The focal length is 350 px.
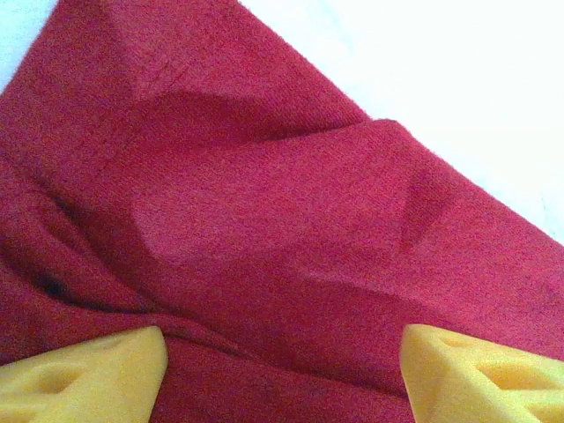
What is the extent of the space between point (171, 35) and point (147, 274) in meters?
0.059

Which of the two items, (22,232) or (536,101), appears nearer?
(22,232)

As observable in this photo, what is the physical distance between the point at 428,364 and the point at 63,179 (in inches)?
3.74

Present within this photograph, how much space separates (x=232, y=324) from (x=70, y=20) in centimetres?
8.5

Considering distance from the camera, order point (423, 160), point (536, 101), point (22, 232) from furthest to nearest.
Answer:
point (536, 101) → point (423, 160) → point (22, 232)

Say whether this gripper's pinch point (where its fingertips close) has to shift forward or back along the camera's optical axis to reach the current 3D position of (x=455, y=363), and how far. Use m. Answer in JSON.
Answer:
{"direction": "back", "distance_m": 0.024}

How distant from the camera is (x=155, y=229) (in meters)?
0.087

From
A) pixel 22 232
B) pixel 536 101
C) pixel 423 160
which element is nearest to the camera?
pixel 22 232

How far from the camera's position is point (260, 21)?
88mm

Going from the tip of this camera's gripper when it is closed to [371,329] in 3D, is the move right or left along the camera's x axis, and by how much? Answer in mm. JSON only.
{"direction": "right", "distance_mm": 30}

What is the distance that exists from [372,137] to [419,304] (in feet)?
0.192

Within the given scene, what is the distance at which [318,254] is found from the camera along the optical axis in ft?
0.331

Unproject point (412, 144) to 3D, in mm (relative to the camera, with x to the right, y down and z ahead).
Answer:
(41, -21, 104)

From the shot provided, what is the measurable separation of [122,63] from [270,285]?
0.223 feet

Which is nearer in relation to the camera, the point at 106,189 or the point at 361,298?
the point at 106,189

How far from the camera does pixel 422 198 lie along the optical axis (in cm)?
11.0

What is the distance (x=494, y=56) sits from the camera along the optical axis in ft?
0.387

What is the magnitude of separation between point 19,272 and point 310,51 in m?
0.094

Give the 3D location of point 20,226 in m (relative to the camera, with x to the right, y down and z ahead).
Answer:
(-0.059, 0.003, 0.079)

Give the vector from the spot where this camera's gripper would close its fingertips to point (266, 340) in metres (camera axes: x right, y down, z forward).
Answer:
(-0.004, 0.003, 0.010)

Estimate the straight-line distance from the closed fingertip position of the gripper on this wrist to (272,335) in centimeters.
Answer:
1.1

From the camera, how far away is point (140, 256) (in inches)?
3.46

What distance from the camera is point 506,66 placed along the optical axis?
4.74 inches

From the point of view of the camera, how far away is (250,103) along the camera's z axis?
0.088m

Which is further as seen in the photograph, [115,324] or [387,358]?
[387,358]

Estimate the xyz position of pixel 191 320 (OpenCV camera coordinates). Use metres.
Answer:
(-0.024, 0.030, 0.096)

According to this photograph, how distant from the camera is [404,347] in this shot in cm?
9.1
